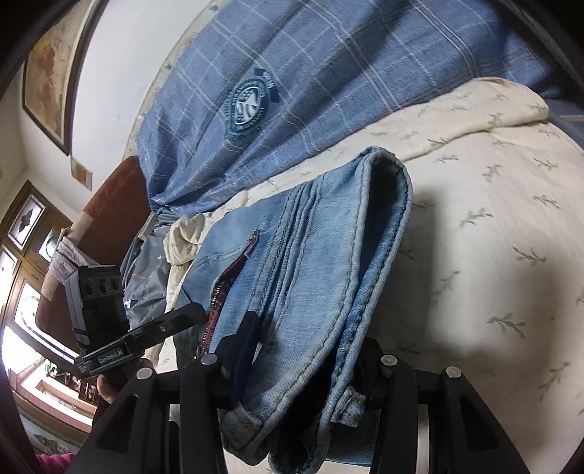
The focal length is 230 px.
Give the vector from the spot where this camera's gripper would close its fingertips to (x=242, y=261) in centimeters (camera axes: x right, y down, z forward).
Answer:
(-3.9, -3.3, 2.4)

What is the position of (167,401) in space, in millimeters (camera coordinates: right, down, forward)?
(-48, 54, 60)

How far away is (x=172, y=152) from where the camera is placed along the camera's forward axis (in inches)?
20.69

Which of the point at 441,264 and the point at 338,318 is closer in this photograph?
the point at 338,318

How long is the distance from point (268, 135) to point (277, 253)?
32.8 centimetres

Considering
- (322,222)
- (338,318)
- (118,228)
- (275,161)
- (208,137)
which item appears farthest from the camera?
(118,228)

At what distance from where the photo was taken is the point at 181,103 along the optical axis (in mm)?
410

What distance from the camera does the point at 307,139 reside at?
1.151 ft

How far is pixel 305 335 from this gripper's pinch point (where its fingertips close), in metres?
0.038

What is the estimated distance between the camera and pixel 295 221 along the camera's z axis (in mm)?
129

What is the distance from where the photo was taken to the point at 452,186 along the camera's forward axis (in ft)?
0.472

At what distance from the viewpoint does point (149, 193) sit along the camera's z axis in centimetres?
60.4

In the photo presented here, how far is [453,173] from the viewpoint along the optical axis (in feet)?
0.482

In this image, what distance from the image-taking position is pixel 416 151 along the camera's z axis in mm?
194

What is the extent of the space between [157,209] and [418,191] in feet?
2.610

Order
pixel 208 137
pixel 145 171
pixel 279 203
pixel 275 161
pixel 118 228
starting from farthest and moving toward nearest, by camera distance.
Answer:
1. pixel 118 228
2. pixel 145 171
3. pixel 208 137
4. pixel 275 161
5. pixel 279 203

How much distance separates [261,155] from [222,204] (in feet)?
0.645

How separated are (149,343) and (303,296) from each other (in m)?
0.136

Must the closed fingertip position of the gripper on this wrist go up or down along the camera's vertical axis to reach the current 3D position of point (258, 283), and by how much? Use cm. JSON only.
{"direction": "up", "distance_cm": 2.1}

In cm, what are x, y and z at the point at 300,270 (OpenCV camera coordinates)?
(0.2, 0.7, 11.2)

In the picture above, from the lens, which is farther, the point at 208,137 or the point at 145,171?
the point at 145,171

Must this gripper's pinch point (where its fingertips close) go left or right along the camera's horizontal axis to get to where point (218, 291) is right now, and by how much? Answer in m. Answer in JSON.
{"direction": "left", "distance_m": 0.058}

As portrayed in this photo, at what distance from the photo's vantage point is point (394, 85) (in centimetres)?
22.9

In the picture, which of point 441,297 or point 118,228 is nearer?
point 441,297

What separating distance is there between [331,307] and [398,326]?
7.3 centimetres

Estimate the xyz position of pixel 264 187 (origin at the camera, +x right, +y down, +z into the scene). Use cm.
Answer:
(-6.6, -14.2, 44.3)

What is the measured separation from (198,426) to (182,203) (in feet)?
2.188
